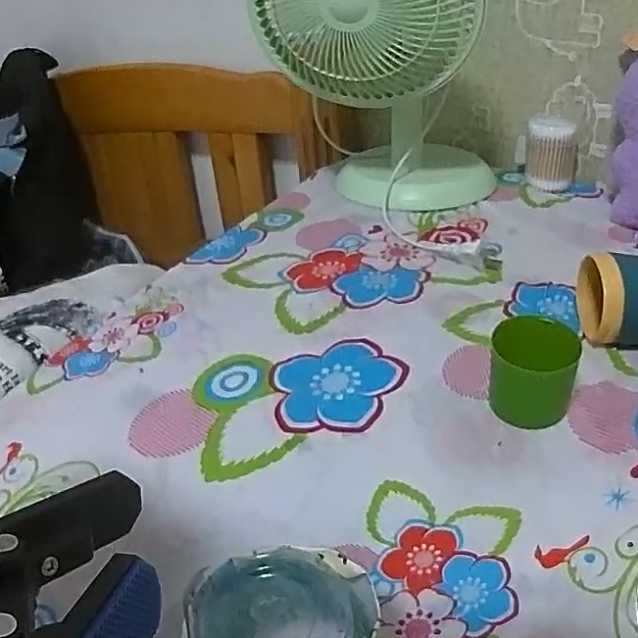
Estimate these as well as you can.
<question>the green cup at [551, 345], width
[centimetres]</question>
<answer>4.7 cm</answer>
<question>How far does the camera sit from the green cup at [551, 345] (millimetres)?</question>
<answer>350 mm</answer>
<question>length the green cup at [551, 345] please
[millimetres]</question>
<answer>67 mm</answer>
